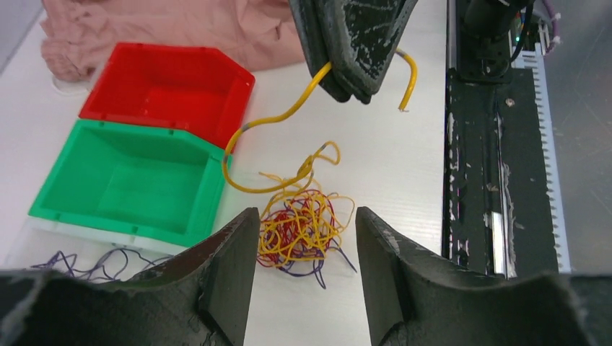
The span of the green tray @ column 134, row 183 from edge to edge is 12.1 cm.
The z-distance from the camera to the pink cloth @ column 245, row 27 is 45.0 cm.
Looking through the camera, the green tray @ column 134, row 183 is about 41.3 cm away.
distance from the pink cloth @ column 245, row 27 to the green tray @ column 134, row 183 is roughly 26.9 cm
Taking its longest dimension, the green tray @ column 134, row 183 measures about 18.3 cm.
